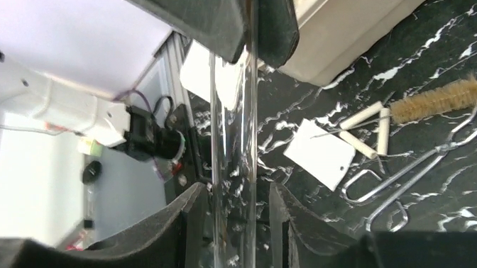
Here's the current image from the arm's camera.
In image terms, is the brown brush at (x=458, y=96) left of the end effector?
No
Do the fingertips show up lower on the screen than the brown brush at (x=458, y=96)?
Yes.
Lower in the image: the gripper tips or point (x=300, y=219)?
Point (x=300, y=219).
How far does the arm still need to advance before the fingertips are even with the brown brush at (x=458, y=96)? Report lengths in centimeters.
Roughly 14.6cm.
